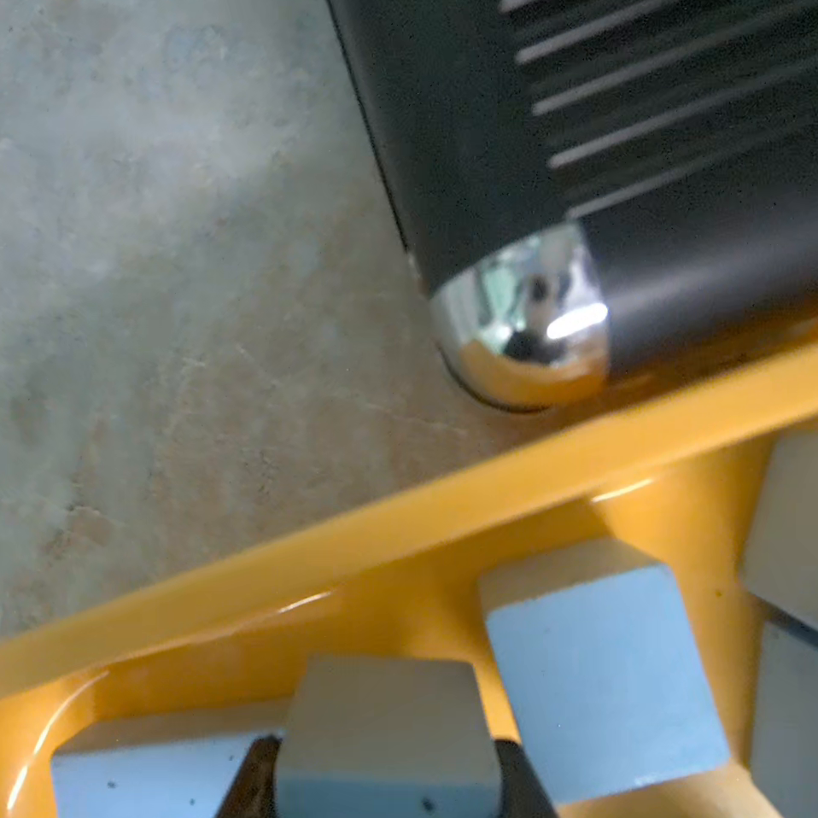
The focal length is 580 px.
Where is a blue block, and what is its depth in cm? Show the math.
Location: (584, 609)
Edges: (509, 698), (694, 640)
Size in the image = √((694 - 509)² + (698 - 640)²) = 194 px
Actual size ≈ 3.0 cm
Distance = focal length × actual size / size in the image = 580 × 3.0 / 194 = 9.0 cm
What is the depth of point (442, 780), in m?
0.073
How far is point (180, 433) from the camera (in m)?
0.131
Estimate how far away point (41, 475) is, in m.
0.137
